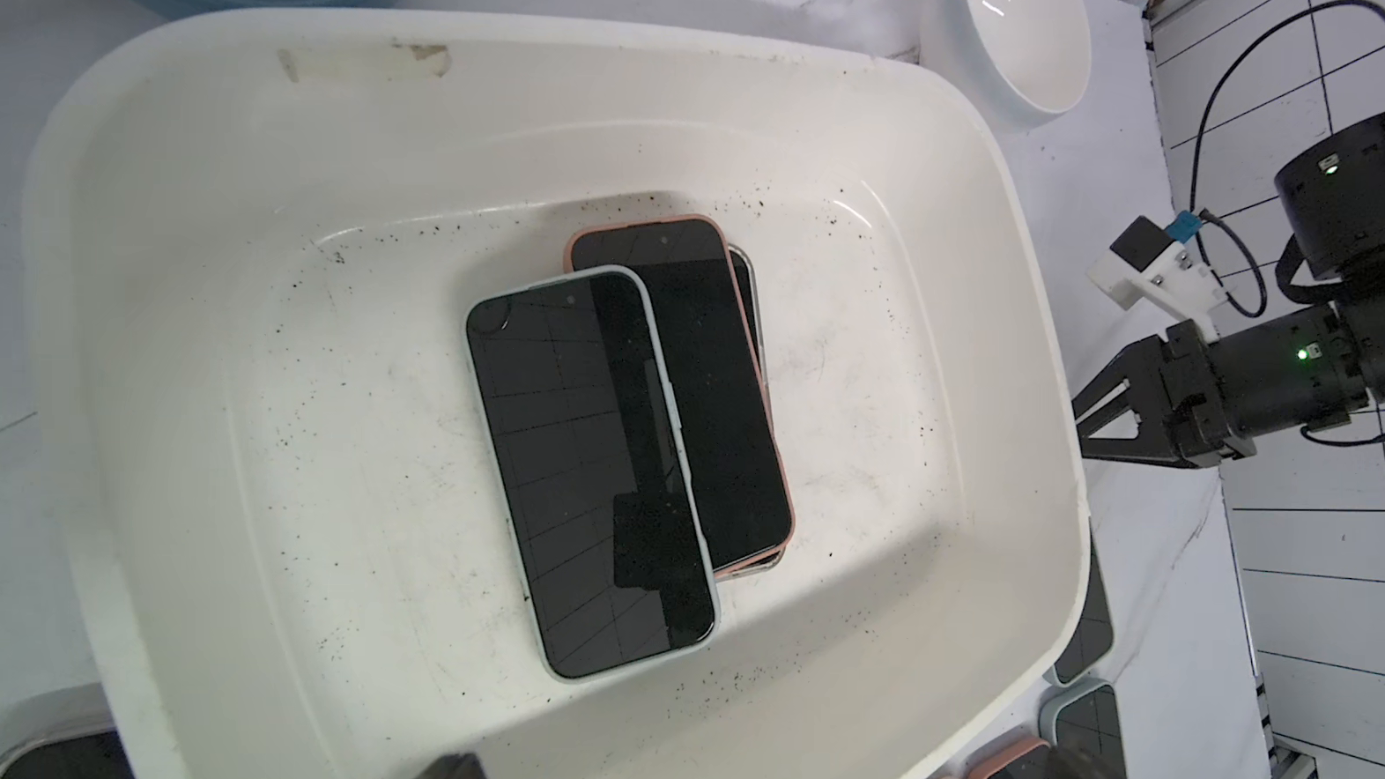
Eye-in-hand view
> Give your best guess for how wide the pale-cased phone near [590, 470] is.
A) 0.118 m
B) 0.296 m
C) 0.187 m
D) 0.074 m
D)
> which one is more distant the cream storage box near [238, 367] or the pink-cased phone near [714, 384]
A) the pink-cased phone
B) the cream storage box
A)
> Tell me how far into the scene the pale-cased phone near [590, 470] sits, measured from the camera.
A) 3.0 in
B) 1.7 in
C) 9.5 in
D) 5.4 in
C)
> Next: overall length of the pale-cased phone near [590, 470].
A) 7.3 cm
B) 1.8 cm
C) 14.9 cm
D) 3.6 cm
C)
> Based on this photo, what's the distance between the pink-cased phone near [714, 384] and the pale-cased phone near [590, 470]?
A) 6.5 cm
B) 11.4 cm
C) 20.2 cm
A)
